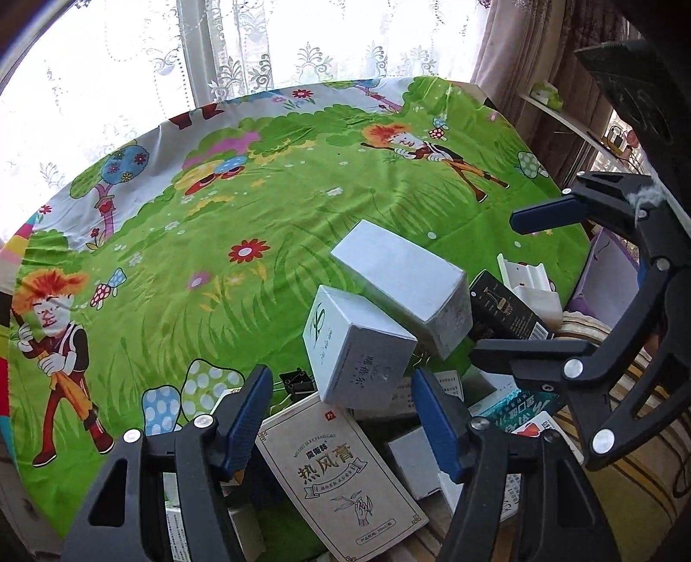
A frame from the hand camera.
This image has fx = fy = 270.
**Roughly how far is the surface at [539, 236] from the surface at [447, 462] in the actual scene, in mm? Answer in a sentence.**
The segment joining the surface at [539, 236] and the surface at [447, 462] has a length of 343mm.

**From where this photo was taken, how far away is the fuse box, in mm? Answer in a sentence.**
I don't see any fuse box in this image.

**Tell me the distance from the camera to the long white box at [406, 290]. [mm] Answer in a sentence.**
Seen from the camera, the long white box at [406, 290] lies at a depth of 134mm.

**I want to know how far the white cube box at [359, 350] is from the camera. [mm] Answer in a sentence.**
Relative to the camera, the white cube box at [359, 350] sits at a depth of 112mm.

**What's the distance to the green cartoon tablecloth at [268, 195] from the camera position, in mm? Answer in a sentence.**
The green cartoon tablecloth at [268, 195] is at a depth of 298mm.

